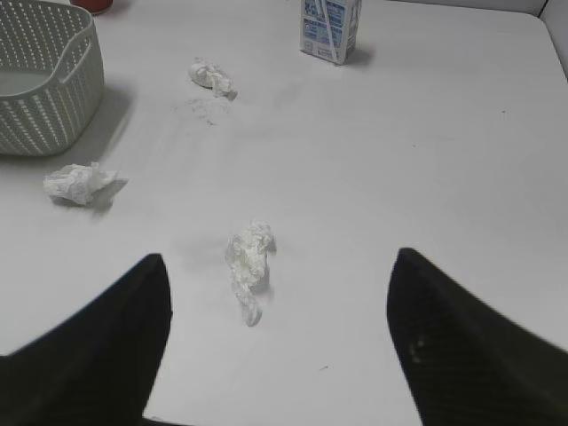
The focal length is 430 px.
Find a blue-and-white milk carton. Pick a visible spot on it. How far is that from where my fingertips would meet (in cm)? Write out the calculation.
Where the fingertips would meet: pixel (281, 288), depth ~ 12.1 cm
Blue-and-white milk carton: pixel (329, 28), depth ~ 50.4 cm
Forward = object depth - fingertip depth = 50.4 - 12.1 = 38.3 cm
Right of the fingertips ~ 5.2 cm
Down from the fingertips ~ -21.9 cm
Straight-line distance = sqrt(forward**2 + right**2 + down**2) = sqrt(38.3**2 + 5.2**2 + (-21.9)**2) = 44.4 cm
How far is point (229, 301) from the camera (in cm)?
34.2
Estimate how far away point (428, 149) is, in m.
0.442
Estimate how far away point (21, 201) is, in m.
0.402
